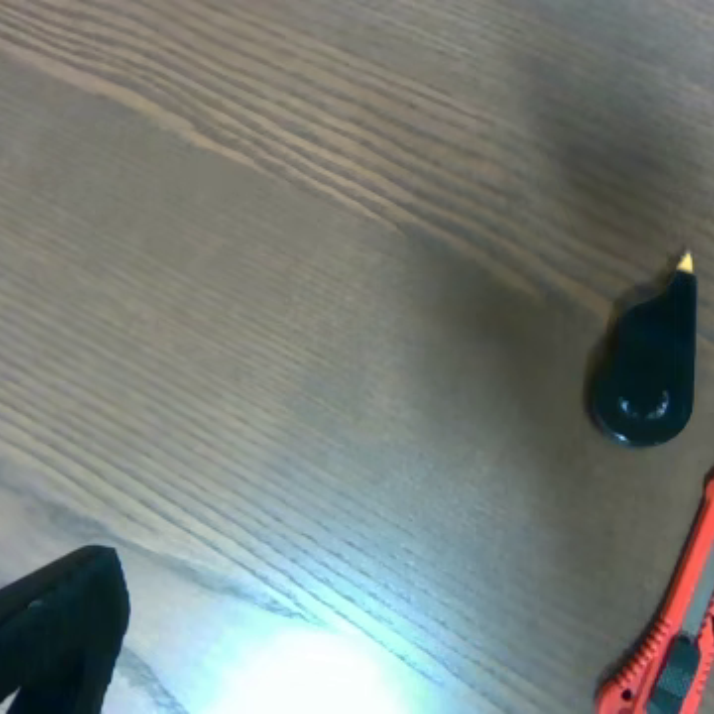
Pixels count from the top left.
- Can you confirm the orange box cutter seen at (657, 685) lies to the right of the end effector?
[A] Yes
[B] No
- A
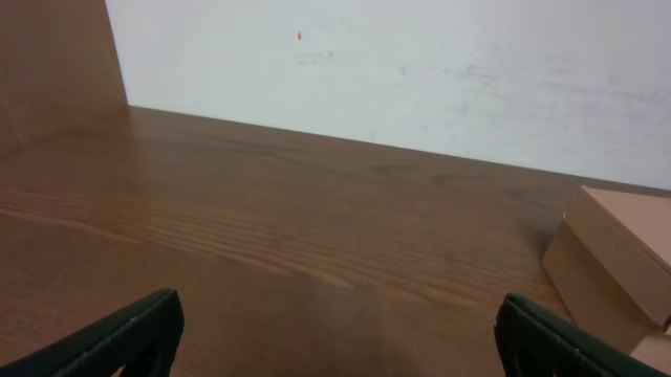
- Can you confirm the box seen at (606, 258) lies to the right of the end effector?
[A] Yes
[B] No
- A
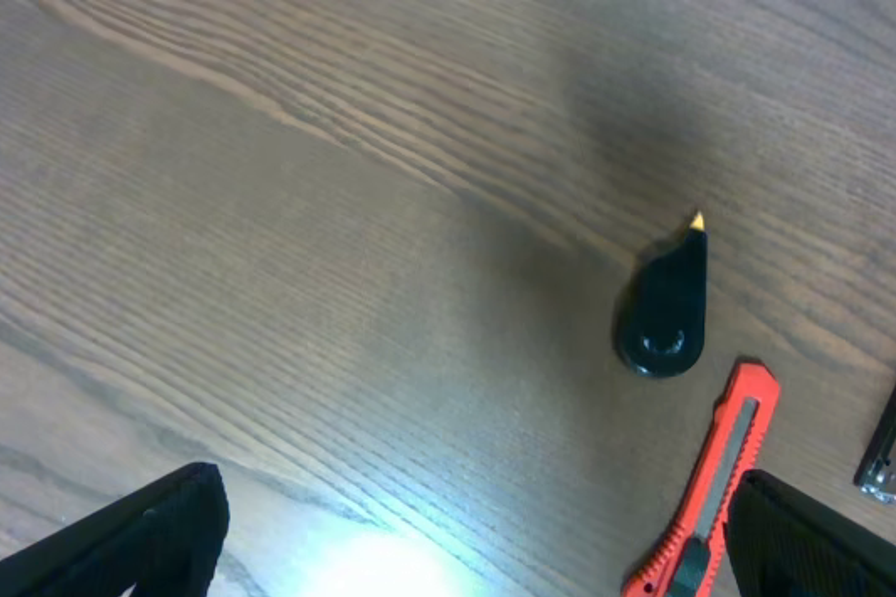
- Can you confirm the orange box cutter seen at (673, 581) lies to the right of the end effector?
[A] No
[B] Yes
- B
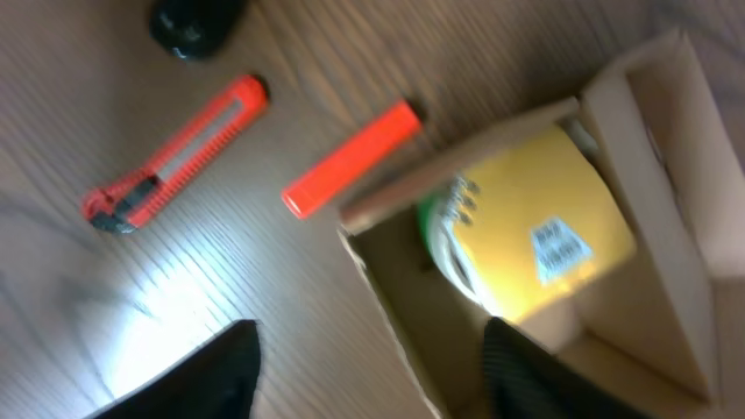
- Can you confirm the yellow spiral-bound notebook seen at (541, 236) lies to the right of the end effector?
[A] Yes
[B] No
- A
